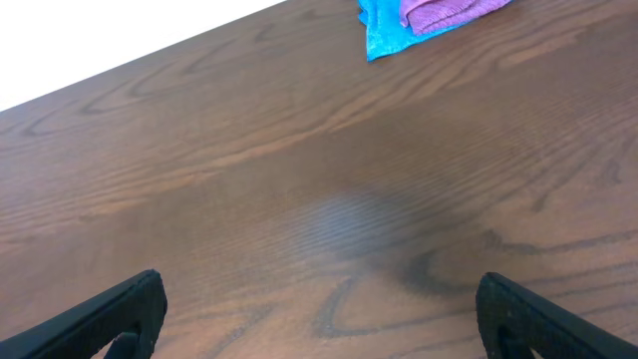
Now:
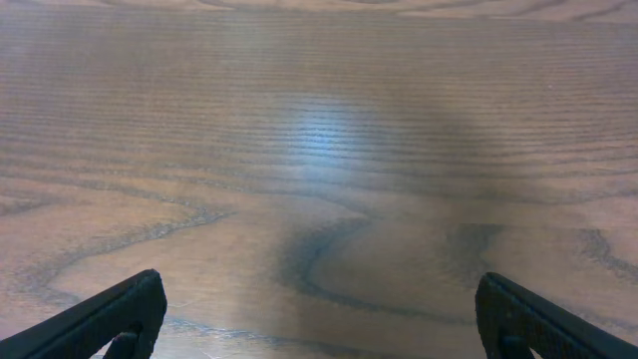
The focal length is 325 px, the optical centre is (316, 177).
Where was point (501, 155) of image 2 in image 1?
[420, 204]
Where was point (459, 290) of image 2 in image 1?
[420, 301]
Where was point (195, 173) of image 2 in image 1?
[243, 289]
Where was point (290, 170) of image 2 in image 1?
[298, 265]
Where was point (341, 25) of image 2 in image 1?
[296, 154]
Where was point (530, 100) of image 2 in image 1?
[428, 159]
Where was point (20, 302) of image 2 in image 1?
out of view
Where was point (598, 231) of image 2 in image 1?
[491, 231]
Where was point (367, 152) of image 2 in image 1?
[340, 235]
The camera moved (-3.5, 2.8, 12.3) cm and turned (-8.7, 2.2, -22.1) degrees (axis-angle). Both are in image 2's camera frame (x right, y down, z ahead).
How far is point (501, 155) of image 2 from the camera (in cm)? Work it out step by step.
Same point in image 1: (420, 204)
Lens distortion: small
Corrected for the turn = (420, 204) rotated by (8.7, -2.2, 22.1) degrees = (398, 190)
Disparity in x = 398 - 501 = -103 px
Pixels from centre = 398 - 316 = 82 px
Depth = (focal length * move right - pixels from centre * move ahead) / disparity = (325 * (-3.5) - 82 * 12.3) / (-103) = (-1137.5 - 1008.6) / (-103) = -2146.1 / (-103) = 20.8 cm
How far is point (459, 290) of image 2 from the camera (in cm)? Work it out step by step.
Same point in image 1: (420, 301)
Lens distortion: small
Corrected for the turn = (420, 301) rotated by (8.7, -2.2, 22.1) degrees = (360, 273)
Disparity in x = 360 - 459 = -99 px
Pixels from centre = 360 - 316 = 44 px
Depth = (focal length * move right - pixels from centre * move ahead) / disparity = (325 * (-3.5) - 44 * 12.3) / (-99) = (-1137.5 - 541.2) / (-99) = -1678.7 / (-99) = 17.0 cm
